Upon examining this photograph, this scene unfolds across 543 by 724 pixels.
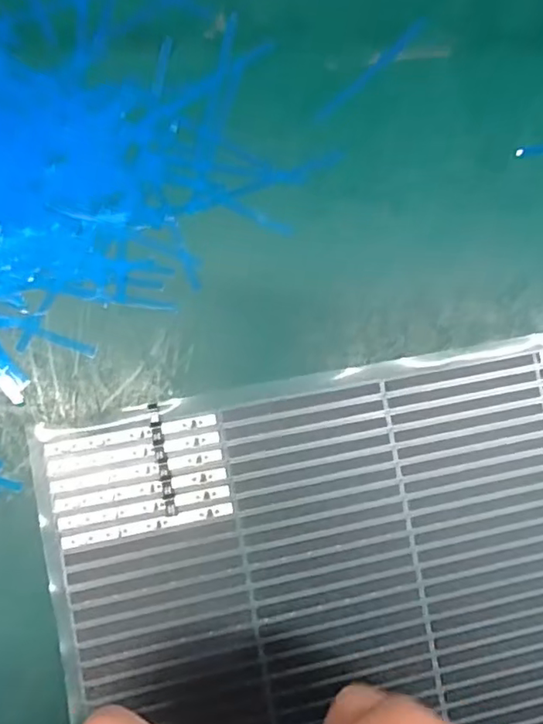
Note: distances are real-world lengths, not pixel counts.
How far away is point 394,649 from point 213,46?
23.6 centimetres

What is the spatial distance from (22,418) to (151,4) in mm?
159

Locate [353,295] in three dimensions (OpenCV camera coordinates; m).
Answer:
(0.031, -0.025, 0.213)

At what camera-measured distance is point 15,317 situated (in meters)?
0.20

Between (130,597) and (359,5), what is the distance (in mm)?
238

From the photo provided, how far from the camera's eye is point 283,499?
0.21 metres

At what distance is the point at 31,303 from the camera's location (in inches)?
7.80

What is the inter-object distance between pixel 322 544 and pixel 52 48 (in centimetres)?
20.7

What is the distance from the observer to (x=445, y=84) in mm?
221

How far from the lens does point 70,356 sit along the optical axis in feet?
0.65

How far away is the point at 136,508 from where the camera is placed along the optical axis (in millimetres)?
197

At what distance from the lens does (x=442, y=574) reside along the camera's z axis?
0.692ft

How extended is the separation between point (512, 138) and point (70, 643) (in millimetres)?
253

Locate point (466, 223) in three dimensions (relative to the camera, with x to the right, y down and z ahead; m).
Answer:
(0.077, -0.055, 0.221)

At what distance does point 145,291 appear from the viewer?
203 mm

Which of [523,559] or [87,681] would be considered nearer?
[87,681]

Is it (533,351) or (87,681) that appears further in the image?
(533,351)

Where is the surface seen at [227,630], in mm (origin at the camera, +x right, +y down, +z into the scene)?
(-16, 96, 199)

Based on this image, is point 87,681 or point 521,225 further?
point 521,225

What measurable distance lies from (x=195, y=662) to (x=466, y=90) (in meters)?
0.24

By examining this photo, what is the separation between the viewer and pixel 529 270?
22.2cm
